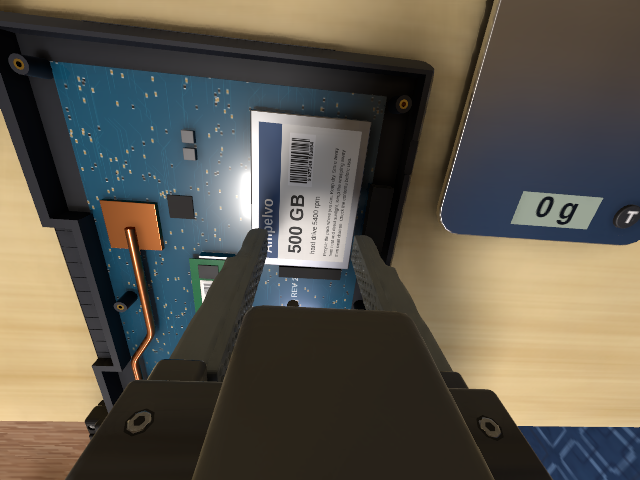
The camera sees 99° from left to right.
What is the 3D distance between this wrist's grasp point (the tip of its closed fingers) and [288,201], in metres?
0.032

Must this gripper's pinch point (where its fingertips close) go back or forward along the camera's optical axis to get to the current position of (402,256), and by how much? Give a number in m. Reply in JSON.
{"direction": "forward", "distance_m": 0.056}

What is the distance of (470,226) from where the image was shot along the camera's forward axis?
19.7 cm

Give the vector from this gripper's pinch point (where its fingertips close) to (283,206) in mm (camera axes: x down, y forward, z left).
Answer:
(-24, 9, 18)

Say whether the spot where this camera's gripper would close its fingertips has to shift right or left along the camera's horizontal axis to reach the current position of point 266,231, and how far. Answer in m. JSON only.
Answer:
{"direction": "left", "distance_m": 0.025}

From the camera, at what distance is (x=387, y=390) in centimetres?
3.6

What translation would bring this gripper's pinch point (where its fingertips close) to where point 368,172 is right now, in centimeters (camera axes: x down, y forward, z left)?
(-4.7, 0.9, -3.7)

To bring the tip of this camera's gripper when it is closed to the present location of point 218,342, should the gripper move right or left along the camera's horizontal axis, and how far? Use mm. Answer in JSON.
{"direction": "left", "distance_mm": 25}

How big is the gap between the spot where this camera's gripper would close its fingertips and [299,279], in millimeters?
50

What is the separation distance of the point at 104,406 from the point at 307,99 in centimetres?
33.0

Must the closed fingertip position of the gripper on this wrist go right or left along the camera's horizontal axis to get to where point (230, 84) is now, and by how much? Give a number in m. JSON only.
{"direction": "left", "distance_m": 0.045}

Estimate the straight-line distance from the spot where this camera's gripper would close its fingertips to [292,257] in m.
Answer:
0.030

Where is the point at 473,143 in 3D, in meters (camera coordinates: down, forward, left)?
(-0.061, 0.173, -0.097)

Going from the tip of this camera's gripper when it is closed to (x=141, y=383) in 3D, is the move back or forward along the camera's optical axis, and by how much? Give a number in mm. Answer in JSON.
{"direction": "back", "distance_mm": 112}

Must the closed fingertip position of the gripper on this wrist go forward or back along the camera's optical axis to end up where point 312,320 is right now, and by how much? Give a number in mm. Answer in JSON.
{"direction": "back", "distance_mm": 122}

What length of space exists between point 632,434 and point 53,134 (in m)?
1.221

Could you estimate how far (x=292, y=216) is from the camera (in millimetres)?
180

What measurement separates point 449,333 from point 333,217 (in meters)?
0.176

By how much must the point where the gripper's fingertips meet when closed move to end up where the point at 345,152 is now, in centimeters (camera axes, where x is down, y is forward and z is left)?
(-5.6, -0.4, -2.1)

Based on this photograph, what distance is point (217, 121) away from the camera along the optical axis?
161 millimetres
